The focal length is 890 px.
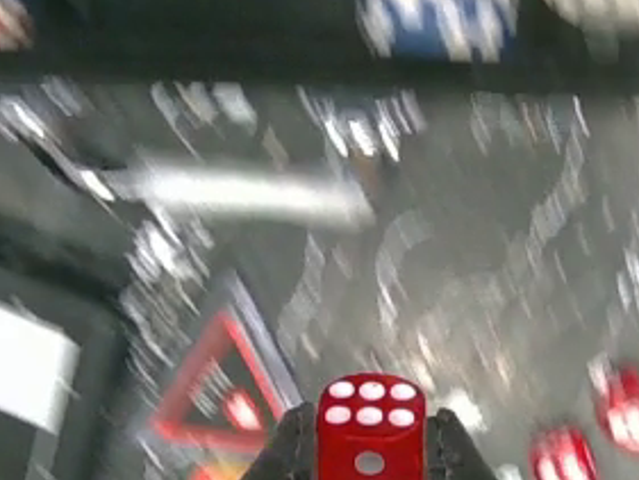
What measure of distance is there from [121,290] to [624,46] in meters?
0.184

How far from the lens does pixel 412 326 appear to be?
291mm

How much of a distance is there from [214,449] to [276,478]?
0.216 m

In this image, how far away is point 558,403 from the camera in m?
0.283

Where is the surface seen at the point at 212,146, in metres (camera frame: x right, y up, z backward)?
(-0.034, 0.030, -0.296)

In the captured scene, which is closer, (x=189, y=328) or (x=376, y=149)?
(x=376, y=149)

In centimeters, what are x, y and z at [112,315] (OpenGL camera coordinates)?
(-6.8, -2.5, -30.1)

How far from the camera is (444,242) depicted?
0.928ft

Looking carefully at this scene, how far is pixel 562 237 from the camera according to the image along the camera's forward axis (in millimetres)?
273

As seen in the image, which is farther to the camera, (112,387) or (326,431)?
(112,387)

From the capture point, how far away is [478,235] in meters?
0.280

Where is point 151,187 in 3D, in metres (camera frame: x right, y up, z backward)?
(-0.053, 0.016, -0.292)

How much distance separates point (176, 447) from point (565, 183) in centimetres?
16.5

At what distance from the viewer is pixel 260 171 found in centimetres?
28.7

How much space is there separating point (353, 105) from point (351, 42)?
35 millimetres

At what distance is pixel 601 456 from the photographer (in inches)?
11.15

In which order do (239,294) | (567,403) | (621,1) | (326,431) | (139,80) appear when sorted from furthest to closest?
(239,294) → (567,403) → (139,80) → (621,1) → (326,431)

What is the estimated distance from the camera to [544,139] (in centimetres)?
26.9

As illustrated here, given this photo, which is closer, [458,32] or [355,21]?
[458,32]

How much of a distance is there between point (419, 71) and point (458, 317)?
88 mm

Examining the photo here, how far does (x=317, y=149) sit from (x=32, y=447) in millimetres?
143

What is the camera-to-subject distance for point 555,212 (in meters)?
0.272

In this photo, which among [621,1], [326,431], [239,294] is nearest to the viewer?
[326,431]
